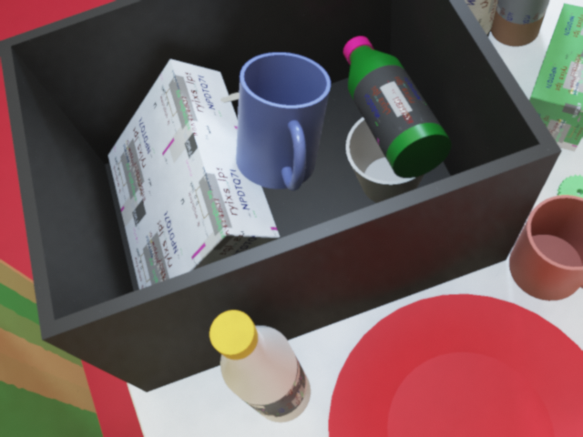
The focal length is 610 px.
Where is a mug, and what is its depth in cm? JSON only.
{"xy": [280, 123], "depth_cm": 51.0}
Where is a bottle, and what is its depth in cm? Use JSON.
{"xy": [394, 111], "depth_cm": 57.3}
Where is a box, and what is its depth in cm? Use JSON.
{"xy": [186, 178], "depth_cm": 57.9}
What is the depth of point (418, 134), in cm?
55.4
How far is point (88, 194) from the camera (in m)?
0.65
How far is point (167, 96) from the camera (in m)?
0.62
